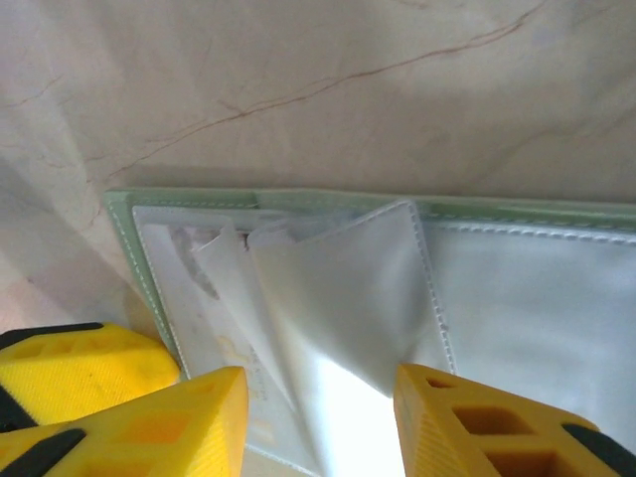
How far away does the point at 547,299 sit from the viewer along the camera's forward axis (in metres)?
0.07

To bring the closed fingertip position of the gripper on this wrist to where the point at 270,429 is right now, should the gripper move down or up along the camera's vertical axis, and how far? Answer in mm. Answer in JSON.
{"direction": "down", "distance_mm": 29}

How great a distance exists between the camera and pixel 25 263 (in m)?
0.19

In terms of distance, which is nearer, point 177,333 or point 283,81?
point 283,81

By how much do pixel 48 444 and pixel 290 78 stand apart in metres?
0.08

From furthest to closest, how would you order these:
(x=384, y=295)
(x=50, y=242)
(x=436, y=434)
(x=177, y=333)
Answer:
(x=50, y=242)
(x=177, y=333)
(x=384, y=295)
(x=436, y=434)

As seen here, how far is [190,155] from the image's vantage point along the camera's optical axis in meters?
0.11

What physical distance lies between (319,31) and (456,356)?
7.5cm

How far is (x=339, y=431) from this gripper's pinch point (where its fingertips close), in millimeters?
27

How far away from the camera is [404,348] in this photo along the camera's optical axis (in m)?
0.09

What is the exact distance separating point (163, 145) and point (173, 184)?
0.01 m

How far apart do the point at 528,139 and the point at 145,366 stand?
0.478 ft

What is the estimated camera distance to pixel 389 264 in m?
0.08

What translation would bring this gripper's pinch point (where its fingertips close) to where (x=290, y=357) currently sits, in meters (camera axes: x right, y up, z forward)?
(-0.008, 0.004, 0.011)

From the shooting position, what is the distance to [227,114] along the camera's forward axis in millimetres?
97

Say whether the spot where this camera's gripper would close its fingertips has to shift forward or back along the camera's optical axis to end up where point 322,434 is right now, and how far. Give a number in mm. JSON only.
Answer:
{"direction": "forward", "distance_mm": 20}

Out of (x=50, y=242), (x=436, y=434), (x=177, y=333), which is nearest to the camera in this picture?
(x=436, y=434)

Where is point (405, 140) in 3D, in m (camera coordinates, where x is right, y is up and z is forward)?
(0.019, 0.020, 0.078)

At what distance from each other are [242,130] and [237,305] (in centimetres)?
4.7

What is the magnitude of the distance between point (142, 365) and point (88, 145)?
8.2 cm

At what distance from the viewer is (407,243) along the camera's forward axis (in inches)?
3.10

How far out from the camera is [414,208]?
7.7 centimetres

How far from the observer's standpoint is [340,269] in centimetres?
8.6

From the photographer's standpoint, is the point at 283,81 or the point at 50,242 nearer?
the point at 283,81

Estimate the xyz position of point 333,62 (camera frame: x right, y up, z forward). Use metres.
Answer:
(0.004, 0.036, 0.079)

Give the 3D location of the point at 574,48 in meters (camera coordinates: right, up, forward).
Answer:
(0.041, 0.030, 0.060)
